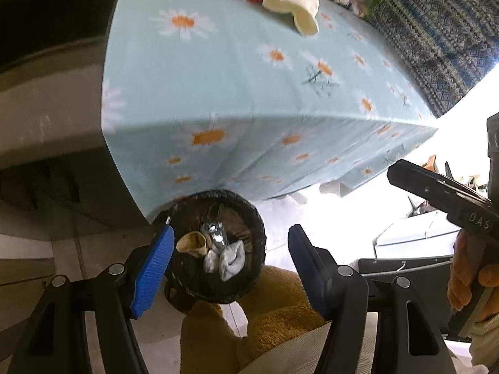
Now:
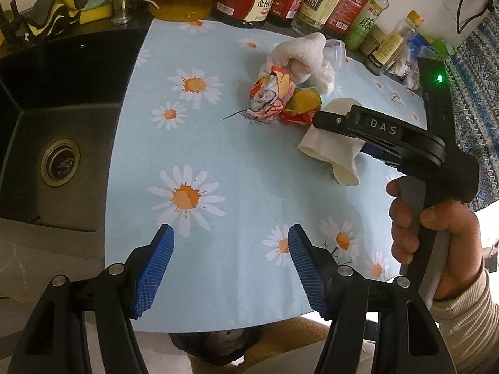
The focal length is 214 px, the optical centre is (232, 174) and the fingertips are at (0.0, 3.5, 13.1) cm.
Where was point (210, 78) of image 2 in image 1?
out of view
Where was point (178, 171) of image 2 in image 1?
[175, 11]
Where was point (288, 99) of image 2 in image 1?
out of view
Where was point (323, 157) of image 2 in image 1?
[285, 5]
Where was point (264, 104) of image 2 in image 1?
out of view
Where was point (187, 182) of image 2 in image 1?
[183, 15]
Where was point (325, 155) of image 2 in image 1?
[288, 4]
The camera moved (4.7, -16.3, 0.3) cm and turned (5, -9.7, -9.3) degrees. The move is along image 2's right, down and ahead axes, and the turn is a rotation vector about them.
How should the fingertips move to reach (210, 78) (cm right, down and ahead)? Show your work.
Same point in image 1: out of view, so can't triangulate
Depth ≈ 24.5 cm
Right of the camera ≈ -2.7 cm
Down from the camera ≈ -11.8 cm
From the fingertips = (right, down, depth) - fingertips = (-2.7, -11.8, 24.5) - (0.0, 3.5, 13.1) = (-2.7, -15.3, 11.4) cm
Would closing now pinch that exact spot? no
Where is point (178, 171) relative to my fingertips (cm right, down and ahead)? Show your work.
Same point in image 1: (175, 11)
Lens distortion: too large to triangulate
Depth ≈ 19.4 cm
Right of the camera = (x - centre x) × depth / focal length = (178 - 232) × 19.4 / 214 = -4.9 cm
Down from the camera = (y - centre y) × depth / focal length = (171 - 174) × 19.4 / 214 = -0.3 cm
From the fingertips = (right, down, depth) - fingertips = (-4.9, -0.3, 19.4) - (0.0, 3.5, 13.1) = (-4.9, -3.8, 6.3) cm
Would closing now pinch that exact spot? no
